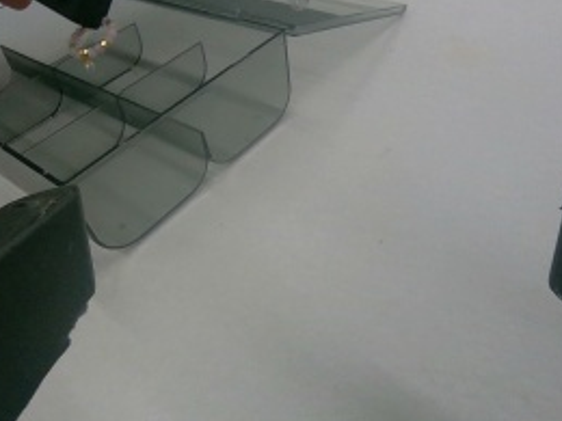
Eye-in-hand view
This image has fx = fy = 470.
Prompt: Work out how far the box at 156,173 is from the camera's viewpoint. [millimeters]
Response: Around 186 millimeters.

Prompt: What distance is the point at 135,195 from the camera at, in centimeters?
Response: Close to 18.1 centimeters.

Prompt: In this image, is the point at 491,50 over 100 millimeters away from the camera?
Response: yes

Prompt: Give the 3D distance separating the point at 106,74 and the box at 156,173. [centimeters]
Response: Best guess: 14.1 centimeters.

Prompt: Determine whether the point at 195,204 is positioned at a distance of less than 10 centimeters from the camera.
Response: no

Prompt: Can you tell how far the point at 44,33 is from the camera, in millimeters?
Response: 301 millimeters or so.

